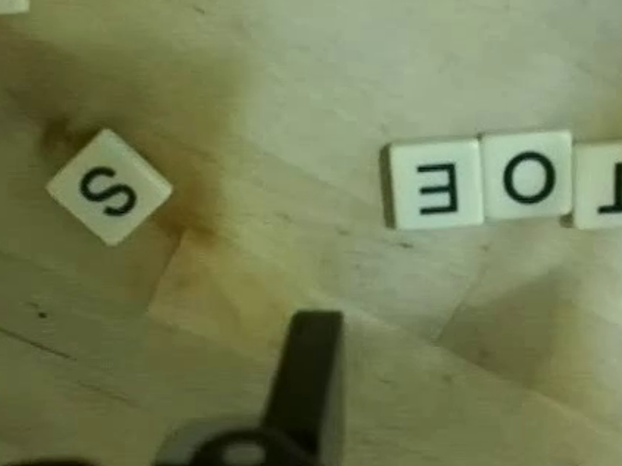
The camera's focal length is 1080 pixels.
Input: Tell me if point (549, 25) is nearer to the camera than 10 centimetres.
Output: No.
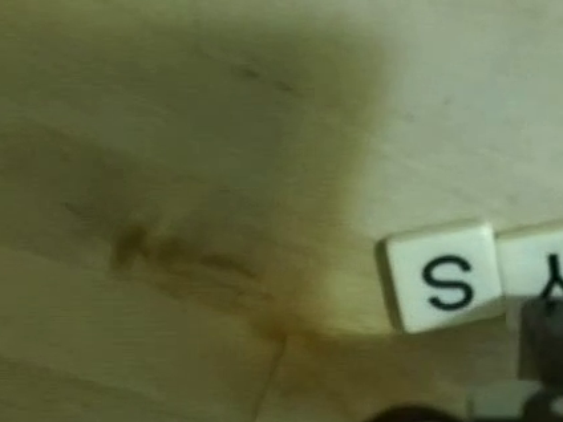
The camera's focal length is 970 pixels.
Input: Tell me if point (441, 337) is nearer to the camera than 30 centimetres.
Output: Yes.
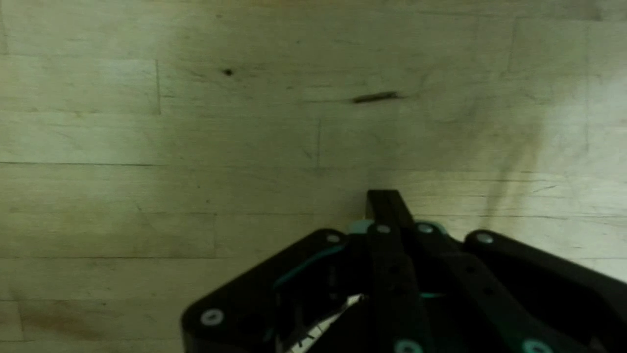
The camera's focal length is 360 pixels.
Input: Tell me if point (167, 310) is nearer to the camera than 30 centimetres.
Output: Yes.
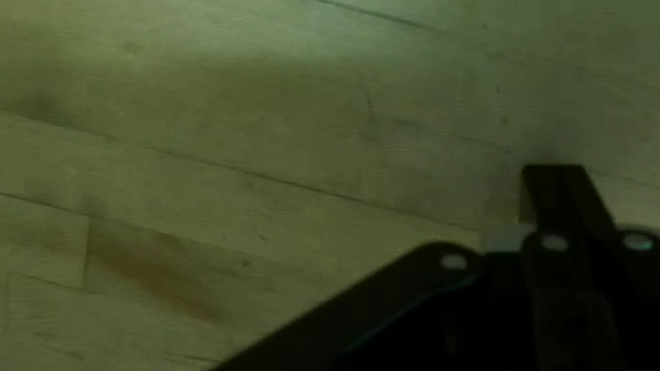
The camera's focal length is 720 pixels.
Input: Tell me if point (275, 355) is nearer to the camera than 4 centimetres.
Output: No.
